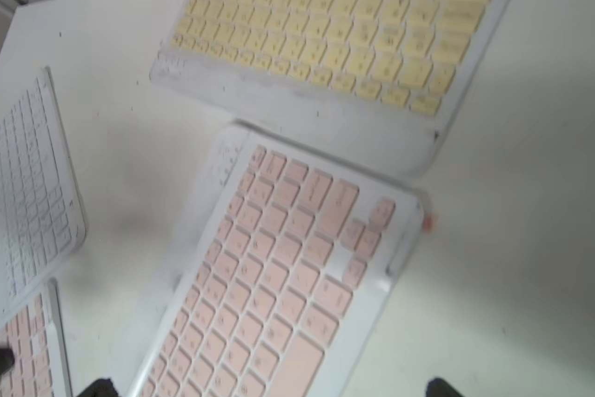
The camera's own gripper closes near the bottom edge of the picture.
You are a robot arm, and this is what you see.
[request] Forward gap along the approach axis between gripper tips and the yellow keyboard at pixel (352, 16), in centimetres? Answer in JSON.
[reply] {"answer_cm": 17.9}
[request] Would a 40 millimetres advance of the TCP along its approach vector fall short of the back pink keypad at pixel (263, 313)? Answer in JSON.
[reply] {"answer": true}
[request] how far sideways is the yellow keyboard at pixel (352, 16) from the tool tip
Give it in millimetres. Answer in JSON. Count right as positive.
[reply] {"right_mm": 54}
